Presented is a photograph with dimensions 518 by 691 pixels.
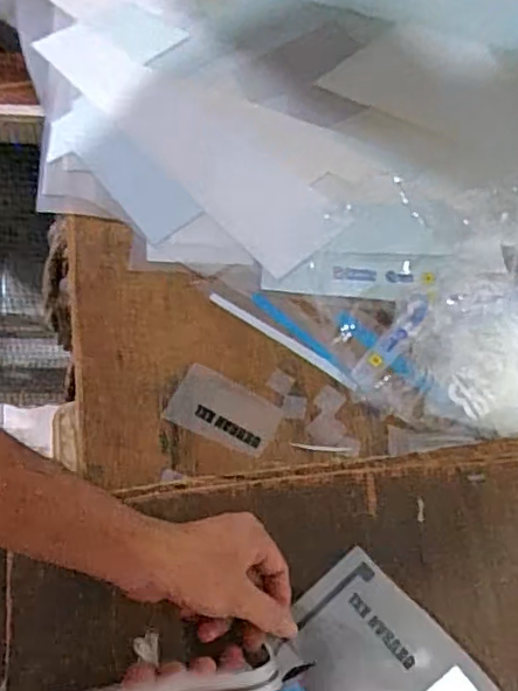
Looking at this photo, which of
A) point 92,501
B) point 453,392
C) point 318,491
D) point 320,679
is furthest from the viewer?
point 453,392

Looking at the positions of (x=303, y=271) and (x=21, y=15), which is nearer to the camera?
(x=303, y=271)

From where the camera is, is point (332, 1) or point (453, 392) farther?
point (332, 1)

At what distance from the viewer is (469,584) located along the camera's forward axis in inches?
20.00

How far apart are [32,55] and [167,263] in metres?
0.263

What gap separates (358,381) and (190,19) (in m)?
0.443

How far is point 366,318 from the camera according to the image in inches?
24.42

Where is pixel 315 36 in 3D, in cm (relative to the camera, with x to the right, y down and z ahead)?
(5.7, -32.2, 73.5)

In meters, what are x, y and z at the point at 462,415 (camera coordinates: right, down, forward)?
(0.180, 0.065, 0.588)

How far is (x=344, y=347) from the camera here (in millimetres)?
610

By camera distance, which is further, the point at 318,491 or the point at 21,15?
the point at 21,15

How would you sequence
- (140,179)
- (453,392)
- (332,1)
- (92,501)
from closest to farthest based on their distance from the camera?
(92,501), (453,392), (140,179), (332,1)

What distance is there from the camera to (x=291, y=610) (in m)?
0.453

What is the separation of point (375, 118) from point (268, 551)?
1.538 feet

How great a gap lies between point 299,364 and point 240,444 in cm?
9.4

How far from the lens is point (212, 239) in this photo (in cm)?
64.3

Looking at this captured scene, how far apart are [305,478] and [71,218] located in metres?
0.340

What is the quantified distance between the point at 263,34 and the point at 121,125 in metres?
0.187

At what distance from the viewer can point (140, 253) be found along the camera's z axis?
630mm

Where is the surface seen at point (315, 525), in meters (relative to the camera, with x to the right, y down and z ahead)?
(0.044, 0.145, 0.511)

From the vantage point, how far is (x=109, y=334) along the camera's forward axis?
593mm

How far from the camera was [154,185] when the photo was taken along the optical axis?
655 millimetres

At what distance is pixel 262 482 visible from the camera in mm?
525
